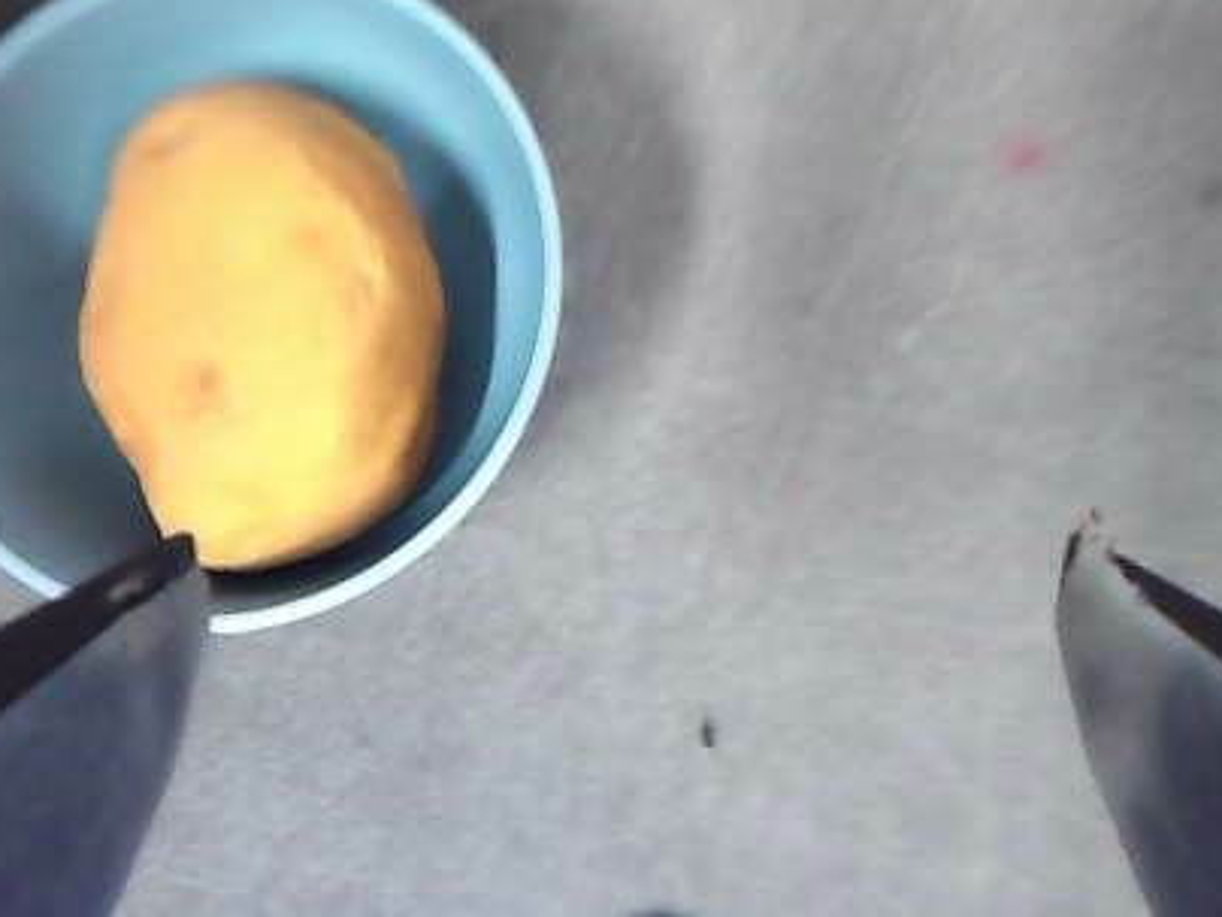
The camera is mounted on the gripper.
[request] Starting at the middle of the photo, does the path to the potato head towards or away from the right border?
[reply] Away from.
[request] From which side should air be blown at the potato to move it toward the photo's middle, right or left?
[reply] Left.
